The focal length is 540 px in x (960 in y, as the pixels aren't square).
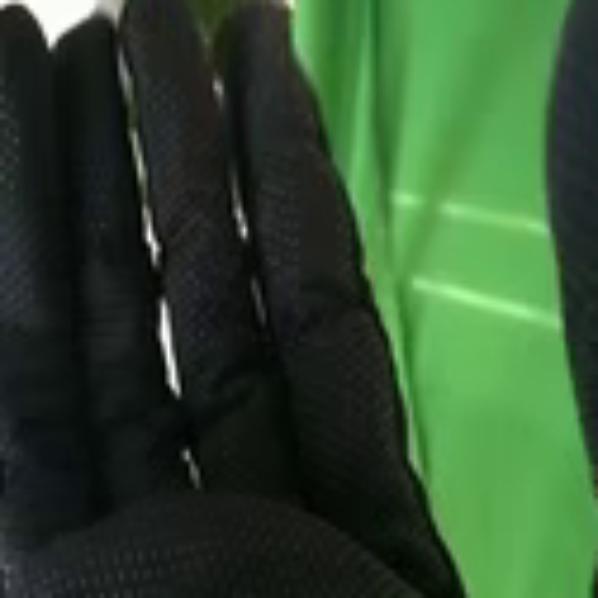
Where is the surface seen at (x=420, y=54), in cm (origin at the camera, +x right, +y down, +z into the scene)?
(30.9, -35.9, 143.3)

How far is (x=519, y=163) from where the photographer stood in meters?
1.358

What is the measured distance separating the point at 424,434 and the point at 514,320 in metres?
0.276

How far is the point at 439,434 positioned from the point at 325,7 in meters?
0.721

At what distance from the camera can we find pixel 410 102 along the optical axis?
1461mm

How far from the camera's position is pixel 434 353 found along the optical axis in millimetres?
1458

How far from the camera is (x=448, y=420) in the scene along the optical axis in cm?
145.3

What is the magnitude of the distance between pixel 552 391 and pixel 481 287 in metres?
0.208

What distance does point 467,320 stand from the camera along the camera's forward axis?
142.3 cm

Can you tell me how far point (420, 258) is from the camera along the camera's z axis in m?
1.470

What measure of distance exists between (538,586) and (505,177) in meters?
0.576

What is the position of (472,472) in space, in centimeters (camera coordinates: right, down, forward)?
(43.4, 24.7, 144.2)

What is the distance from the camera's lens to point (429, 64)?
1423 mm

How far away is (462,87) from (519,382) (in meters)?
0.431

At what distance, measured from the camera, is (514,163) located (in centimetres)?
136.4

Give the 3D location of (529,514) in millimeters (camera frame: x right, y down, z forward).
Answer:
(559, 298, 1414)

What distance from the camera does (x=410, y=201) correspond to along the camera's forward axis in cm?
148.0
